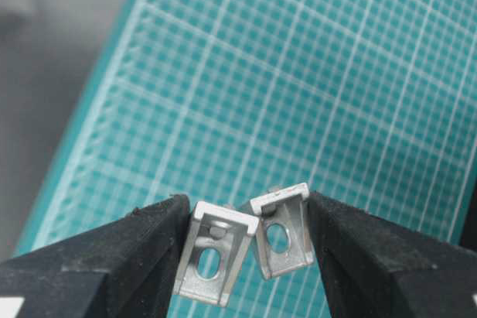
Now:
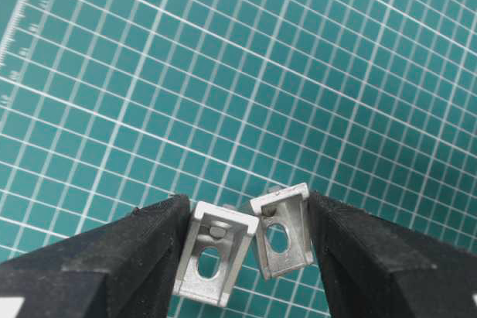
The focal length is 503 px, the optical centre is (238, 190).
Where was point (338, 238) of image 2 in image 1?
on the gripper
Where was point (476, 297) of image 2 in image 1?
on the gripper
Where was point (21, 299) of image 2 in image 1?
on the gripper
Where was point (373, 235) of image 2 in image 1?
on the gripper
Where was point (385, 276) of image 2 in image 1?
on the gripper
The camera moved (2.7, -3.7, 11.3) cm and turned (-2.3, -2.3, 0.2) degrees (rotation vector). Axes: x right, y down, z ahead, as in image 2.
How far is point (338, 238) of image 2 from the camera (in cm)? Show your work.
Same point in image 1: it moves with the camera, so can't triangulate
Depth ≈ 11.8 cm
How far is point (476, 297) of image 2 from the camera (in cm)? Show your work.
Same point in image 1: it moves with the camera, so can't triangulate
Depth ≈ 7.9 cm
